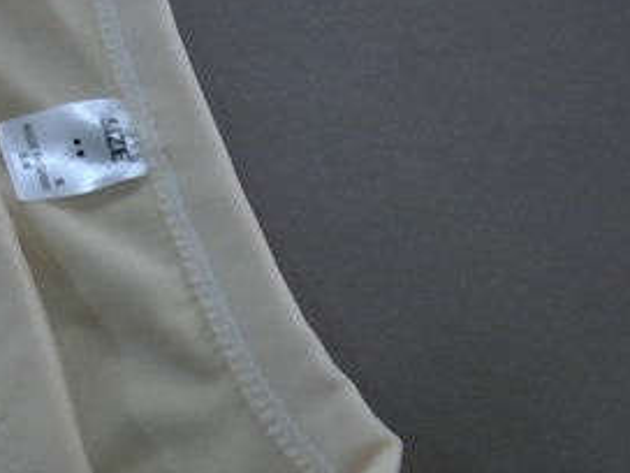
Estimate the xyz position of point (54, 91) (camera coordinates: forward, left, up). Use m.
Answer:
(0.215, 0.052, 0.029)

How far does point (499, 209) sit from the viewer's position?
20.4cm

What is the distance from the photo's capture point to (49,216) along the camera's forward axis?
19.9 cm

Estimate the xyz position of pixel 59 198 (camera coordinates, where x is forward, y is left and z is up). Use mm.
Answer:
(201, 48, 7)

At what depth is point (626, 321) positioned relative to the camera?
19.2cm

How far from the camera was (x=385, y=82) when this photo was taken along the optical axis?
218mm

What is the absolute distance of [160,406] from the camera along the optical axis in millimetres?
183

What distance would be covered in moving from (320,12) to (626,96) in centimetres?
6.2

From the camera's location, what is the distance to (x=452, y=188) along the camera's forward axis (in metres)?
0.21

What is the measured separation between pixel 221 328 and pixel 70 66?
0.07 meters

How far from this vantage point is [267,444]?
0.18 meters

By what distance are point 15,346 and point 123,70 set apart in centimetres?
6.4

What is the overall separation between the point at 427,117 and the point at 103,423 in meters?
0.09

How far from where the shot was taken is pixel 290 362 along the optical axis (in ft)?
0.60

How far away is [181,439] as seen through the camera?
18.0cm

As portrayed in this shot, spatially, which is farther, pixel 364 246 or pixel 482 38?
pixel 482 38

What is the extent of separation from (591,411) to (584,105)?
62 mm

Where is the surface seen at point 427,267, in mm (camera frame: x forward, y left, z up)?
(198, -20, -6)

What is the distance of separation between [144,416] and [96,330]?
0.02 metres
